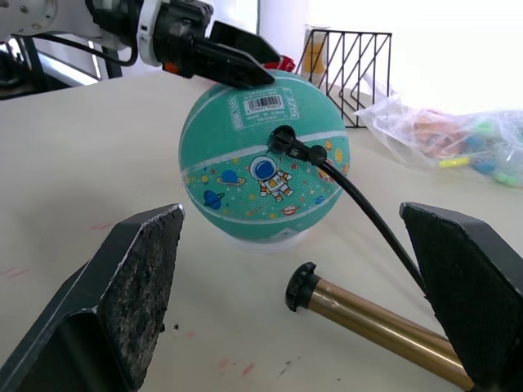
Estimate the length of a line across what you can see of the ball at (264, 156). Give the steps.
True size ≈ 13.5 cm
Opposite edges: (250, 90), (283, 238)
Size in the image = √((283 - 250)² + (238 - 90)²) = 152 px
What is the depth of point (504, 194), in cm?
43.4
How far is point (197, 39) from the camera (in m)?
0.249
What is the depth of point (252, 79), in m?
0.256
